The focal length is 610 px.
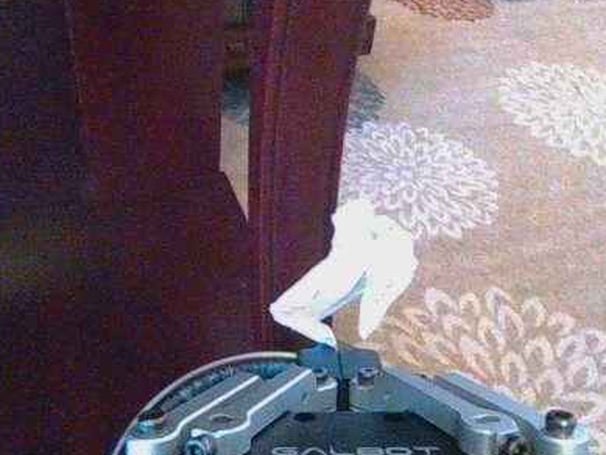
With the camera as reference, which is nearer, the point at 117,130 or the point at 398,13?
the point at 117,130

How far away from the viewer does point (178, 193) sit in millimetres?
863

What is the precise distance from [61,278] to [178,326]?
157 mm

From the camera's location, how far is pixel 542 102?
132.7 cm

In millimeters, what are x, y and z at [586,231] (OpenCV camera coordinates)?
(472, 6, 1007)

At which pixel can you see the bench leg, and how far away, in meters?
(321, 44), 0.392 meters

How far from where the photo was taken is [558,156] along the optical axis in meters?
1.169

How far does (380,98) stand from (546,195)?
1.296 ft

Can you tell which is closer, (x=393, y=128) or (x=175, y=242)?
(x=175, y=242)

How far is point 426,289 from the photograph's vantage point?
875mm

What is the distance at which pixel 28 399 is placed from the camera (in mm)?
616

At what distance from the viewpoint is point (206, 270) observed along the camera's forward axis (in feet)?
2.513

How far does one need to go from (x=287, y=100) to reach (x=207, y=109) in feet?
1.394

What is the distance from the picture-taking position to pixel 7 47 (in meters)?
0.665

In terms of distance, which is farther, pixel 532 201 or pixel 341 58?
pixel 532 201

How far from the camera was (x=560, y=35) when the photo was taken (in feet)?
5.342

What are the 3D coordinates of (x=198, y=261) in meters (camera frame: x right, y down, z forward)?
(-0.132, 0.042, 0.776)

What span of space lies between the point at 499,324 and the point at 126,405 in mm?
500
